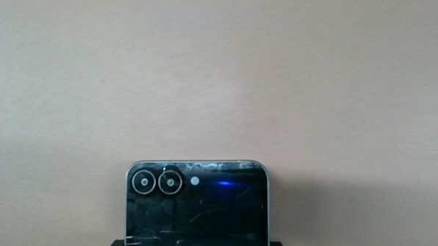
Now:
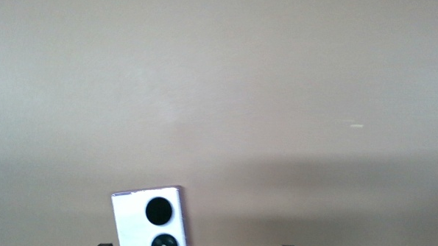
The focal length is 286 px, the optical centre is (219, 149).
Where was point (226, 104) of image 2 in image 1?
[342, 75]
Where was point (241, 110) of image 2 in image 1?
[370, 89]
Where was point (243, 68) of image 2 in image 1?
[382, 15]
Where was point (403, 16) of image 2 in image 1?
out of view
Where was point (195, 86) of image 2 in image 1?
[289, 35]
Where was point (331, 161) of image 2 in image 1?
out of view
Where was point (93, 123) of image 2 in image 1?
[83, 77]
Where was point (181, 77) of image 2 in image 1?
[265, 15]
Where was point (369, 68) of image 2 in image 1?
out of view
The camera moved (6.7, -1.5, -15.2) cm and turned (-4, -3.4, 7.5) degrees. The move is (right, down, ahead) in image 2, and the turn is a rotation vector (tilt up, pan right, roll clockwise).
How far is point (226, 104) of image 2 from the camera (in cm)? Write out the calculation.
Match in image 1: (342, 75)
Lens distortion: small
With the camera's turn undone = (342, 75) rotated by (4, 3.4, -7.5) degrees = (353, 33)
Disparity in x = 353 - 226 = 127 px
Pixels from centre = 353 - 219 = 134 px
Depth = (focal length · move right - pixels from centre · move ahead) / disparity = (286 · 6.7 - 134 · (-15.2)) / 127 = (1916.2 - (-2036.8)) / 127 = 3953 / 127 = 31.1 cm
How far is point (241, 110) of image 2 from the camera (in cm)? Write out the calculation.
Match in image 1: (370, 89)
Lens distortion: small
With the camera's turn undone = (370, 89) rotated by (4, 3.4, -7.5) degrees = (385, 44)
Disparity in x = 385 - 241 = 144 px
Pixels from centre = 385 - 219 = 166 px
Depth = (focal length · move right - pixels from centre · move ahead) / disparity = (286 · 6.7 - 166 · (-15.2)) / 144 = (1916.2 - (-2523.2)) / 144 = 4439.4 / 144 = 30.8 cm
